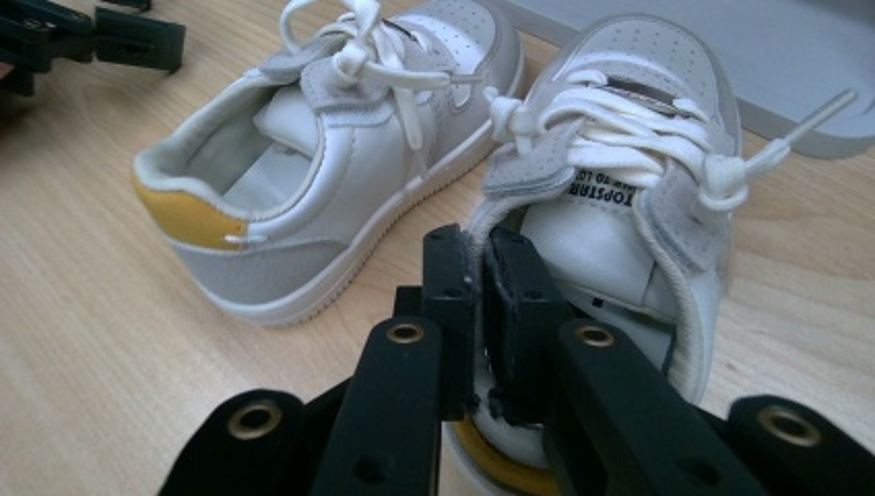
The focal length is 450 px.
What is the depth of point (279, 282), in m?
0.142
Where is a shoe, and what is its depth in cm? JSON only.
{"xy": [277, 184], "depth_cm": 16.5}
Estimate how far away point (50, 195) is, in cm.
21.7
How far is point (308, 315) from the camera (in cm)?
16.5
